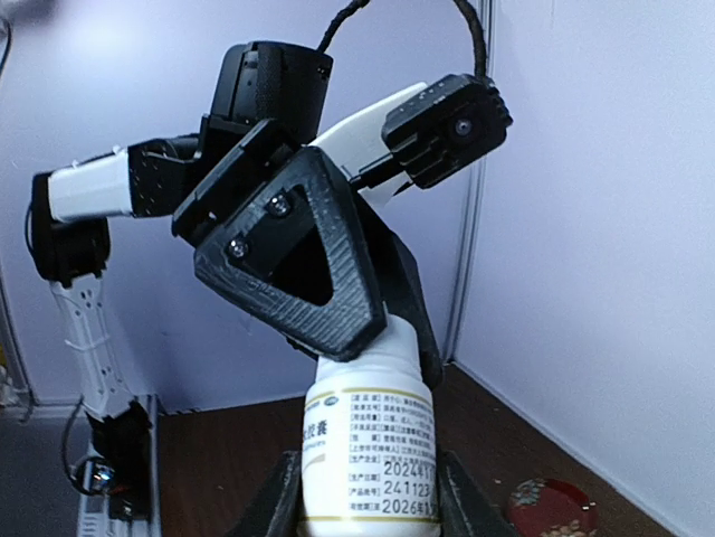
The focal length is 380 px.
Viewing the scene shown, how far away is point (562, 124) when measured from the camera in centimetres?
63.8

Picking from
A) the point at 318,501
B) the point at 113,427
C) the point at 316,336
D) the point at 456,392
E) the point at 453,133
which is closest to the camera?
the point at 318,501

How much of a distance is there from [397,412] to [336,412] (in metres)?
0.01

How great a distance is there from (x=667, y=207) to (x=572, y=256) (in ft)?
0.71

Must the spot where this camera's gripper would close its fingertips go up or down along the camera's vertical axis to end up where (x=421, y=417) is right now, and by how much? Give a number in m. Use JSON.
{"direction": "up", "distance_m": 0.019}

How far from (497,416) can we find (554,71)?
727 millimetres

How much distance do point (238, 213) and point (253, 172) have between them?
0.02m

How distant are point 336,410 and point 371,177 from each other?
0.12m

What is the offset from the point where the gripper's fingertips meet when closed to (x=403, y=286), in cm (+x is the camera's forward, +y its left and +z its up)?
(4.5, -1.3, 4.7)

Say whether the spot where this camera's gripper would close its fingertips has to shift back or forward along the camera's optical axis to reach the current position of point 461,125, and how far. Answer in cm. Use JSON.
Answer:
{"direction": "forward", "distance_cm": 5.9}

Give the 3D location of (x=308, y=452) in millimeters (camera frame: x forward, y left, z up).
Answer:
(78, 12, -42)

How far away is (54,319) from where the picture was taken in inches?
21.19

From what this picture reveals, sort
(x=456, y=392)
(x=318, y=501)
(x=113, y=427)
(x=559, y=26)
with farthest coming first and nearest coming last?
(x=456, y=392) → (x=559, y=26) → (x=113, y=427) → (x=318, y=501)

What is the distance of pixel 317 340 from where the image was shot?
0.10 metres

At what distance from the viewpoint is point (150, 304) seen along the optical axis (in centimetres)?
62.7

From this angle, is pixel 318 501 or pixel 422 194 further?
pixel 422 194

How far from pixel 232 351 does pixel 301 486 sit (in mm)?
703

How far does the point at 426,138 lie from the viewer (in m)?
0.15

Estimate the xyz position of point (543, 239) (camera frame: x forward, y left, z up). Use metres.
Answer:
(0.712, -0.368, 0.051)

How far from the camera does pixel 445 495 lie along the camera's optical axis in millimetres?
72

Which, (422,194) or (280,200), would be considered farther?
(422,194)

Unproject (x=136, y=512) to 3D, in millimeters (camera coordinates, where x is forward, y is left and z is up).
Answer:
(401, 328, -360)

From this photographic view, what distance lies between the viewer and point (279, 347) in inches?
30.29

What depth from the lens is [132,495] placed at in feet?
1.41

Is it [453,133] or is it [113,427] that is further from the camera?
[113,427]

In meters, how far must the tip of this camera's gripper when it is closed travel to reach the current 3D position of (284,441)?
0.61

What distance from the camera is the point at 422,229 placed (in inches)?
32.85
